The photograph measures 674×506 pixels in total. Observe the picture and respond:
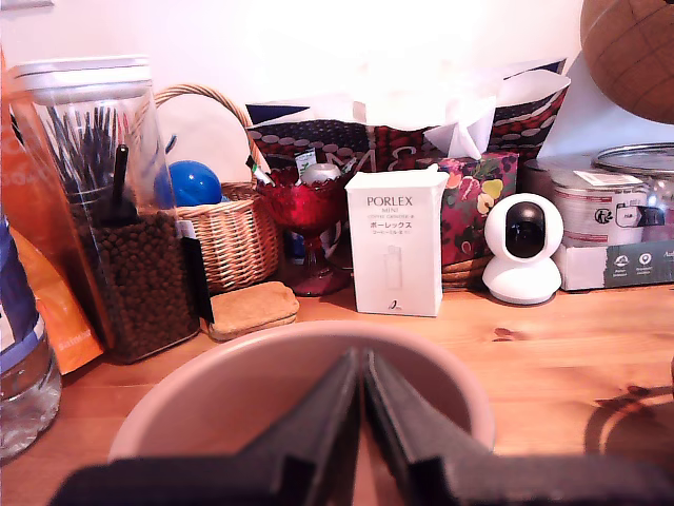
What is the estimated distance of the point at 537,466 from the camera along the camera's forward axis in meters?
0.055

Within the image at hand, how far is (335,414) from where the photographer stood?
93 mm

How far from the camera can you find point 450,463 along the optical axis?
0.056 metres

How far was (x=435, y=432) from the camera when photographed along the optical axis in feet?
0.280

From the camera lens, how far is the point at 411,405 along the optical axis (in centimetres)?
9.6

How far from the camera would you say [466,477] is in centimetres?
5.4

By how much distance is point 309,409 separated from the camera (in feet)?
0.313

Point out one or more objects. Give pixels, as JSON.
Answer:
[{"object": "basket", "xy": [237, 242]}, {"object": "pinkish bowl", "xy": [212, 391]}, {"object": "white box", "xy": [395, 254]}]
